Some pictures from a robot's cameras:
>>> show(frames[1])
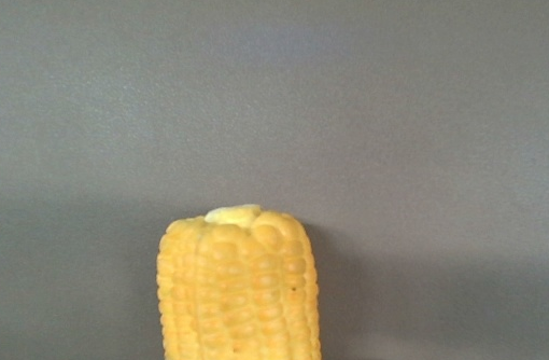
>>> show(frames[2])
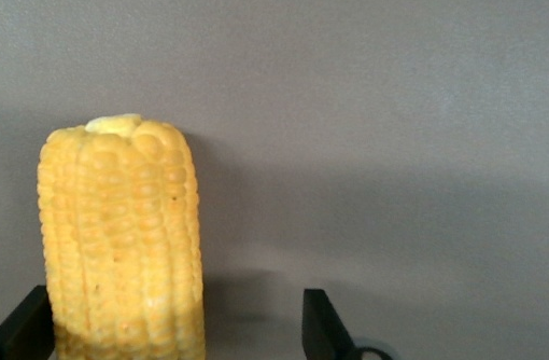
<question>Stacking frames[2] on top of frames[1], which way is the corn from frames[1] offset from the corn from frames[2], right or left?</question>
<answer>Right</answer>
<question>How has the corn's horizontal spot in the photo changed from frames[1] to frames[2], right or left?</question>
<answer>Left</answer>
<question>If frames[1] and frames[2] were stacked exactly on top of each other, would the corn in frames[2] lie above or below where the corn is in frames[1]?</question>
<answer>Above</answer>
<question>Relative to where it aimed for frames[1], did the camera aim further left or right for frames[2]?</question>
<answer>Right</answer>
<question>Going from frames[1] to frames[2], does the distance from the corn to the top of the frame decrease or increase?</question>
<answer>Decrease</answer>
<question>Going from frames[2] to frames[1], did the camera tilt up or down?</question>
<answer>Up</answer>
